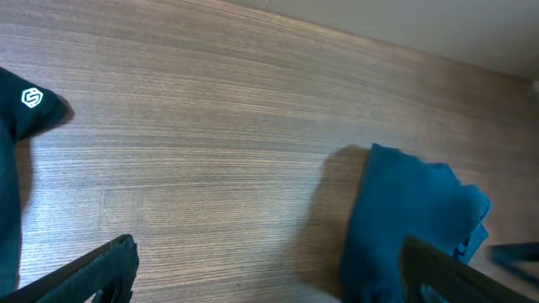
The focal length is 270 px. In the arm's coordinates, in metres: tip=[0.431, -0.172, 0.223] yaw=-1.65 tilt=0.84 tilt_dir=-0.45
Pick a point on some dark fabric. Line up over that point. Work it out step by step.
Dark fabric: pixel (32, 108)
Going straight down, the gripper lands at: (190, 241)
Gap right in the image ~ -0.165 m
Gap up in the image ~ 0.122 m
Image right, in the arm's axes = (cos(yaw), sin(yaw)) = (cos(-1.65), sin(-1.65)) = (-0.079, -0.997)
Image up, in the arm's axes = (-sin(yaw), cos(yaw)) = (0.997, -0.079)
Move = gap right * image right + gap up * image up = -0.165 * (-0.079, -0.997) + 0.122 * (0.997, -0.079) = (0.135, 0.155) m
New position = tip + move = (0.431, -0.172) + (0.135, 0.155) = (0.566, -0.017) m
Distance to move = sqrt(0.135**2 + 0.155**2) = 0.206 m
Lined up to begin with (within 0.02 m)? 0.206 >= 0.02, so no
